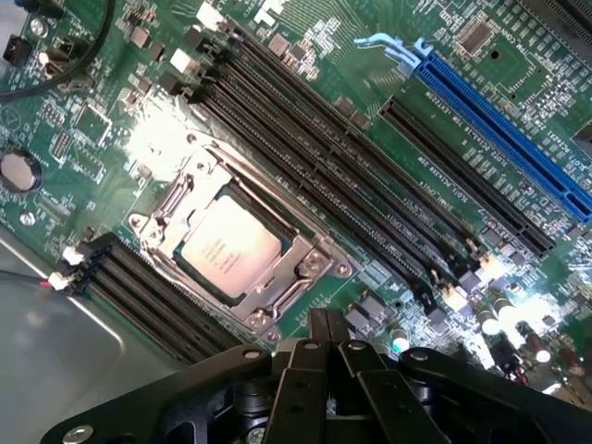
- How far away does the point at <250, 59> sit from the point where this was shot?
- Its depth is about 15.2 cm.
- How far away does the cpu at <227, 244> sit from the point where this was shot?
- Its depth is about 17.6 cm.
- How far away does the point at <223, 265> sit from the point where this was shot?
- Its depth is about 18.1 cm.
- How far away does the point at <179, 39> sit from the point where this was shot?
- Its depth is about 15.9 cm.
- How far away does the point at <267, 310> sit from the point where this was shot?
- Its depth is about 18.6 cm.
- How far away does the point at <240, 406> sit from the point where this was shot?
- Its depth is about 9.9 cm.
